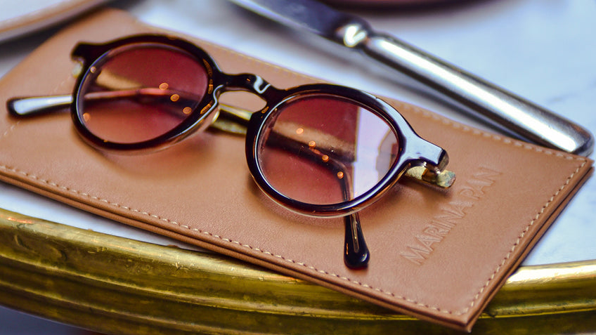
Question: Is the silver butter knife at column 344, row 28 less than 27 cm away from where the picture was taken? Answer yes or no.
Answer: No

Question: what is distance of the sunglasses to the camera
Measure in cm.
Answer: ~45.5 cm

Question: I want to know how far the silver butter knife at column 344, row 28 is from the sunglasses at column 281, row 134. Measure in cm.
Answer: ~6.1 cm

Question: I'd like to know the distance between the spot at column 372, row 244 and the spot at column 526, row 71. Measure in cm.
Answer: ~10.9 cm

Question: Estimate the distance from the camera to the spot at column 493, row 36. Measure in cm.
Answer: ~51.9 cm

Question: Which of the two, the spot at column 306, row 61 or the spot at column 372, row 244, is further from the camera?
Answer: The spot at column 306, row 61

